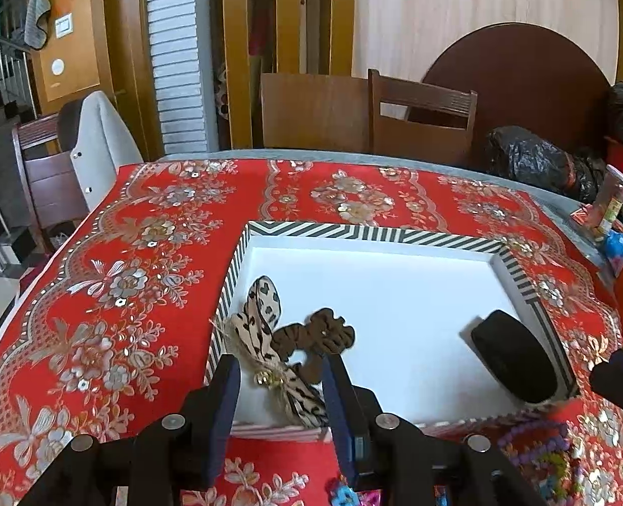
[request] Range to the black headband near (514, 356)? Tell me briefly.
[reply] 0.229 m or so.
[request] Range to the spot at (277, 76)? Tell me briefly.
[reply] 0.917 m or so.
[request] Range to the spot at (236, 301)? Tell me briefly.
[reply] 0.281 m or so.
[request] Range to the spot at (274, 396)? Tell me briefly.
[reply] 0.219 m or so.
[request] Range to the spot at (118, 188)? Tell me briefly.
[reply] 0.500 m or so.
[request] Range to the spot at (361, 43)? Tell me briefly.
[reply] 0.964 m or so.
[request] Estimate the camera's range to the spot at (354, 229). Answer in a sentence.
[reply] It's 0.353 m away.
